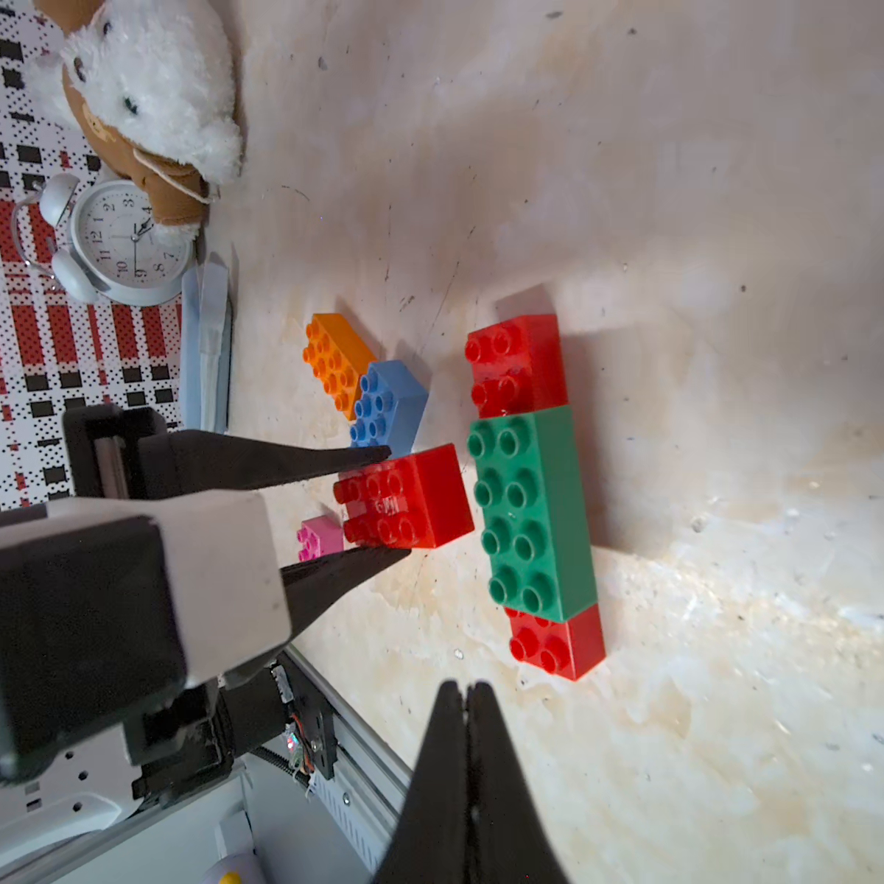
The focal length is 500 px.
Operator: What's the green brick's width?
Robot: 3.5 centimeters.
Operator: How far is the green brick from me, looking through this camera?
Robot: 16.1 centimeters.
